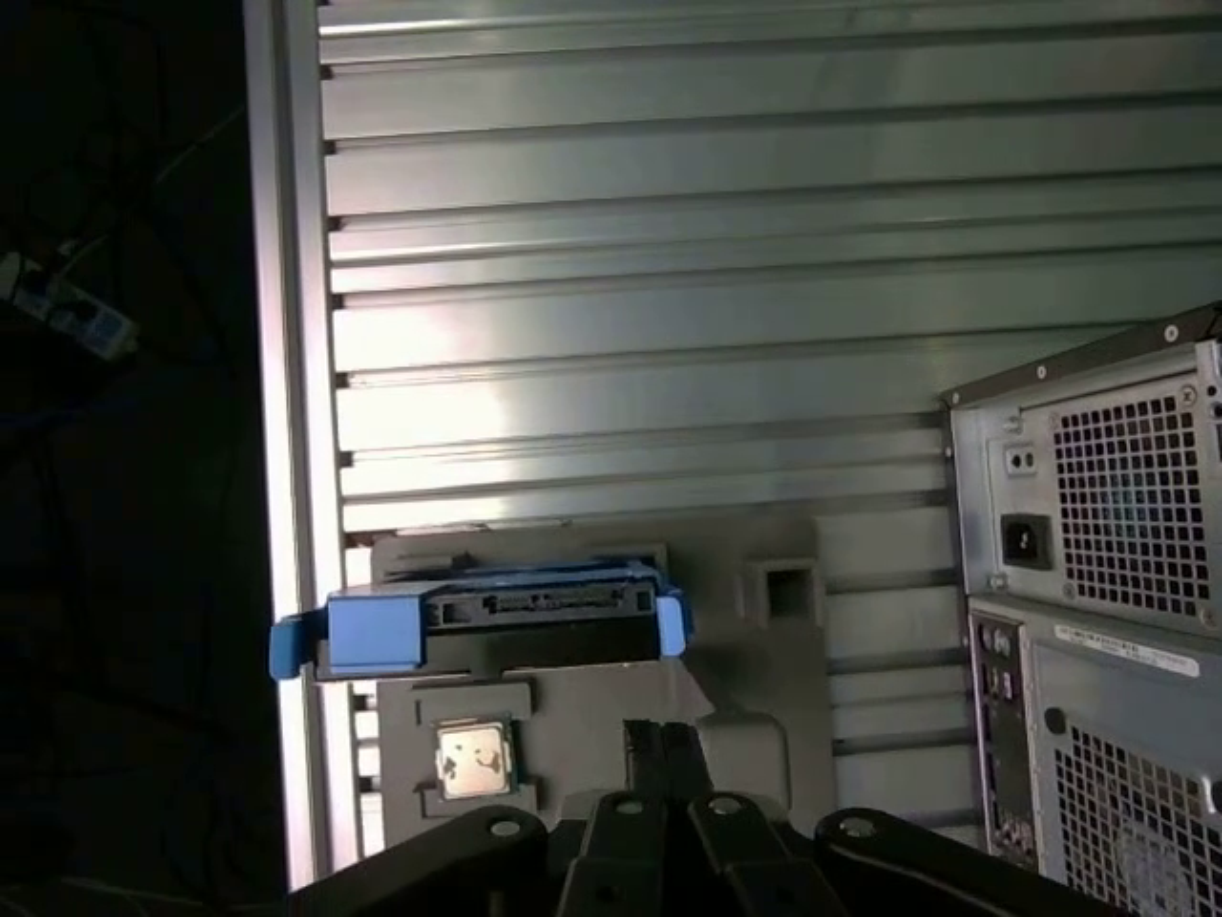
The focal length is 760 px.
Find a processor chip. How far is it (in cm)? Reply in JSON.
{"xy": [472, 759], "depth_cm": 34.7}
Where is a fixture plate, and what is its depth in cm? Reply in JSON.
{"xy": [764, 669], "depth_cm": 36.7}
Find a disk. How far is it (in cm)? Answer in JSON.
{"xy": [487, 616], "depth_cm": 21.7}
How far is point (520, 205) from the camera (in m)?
0.381
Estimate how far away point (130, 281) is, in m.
1.199
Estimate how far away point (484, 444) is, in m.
0.375
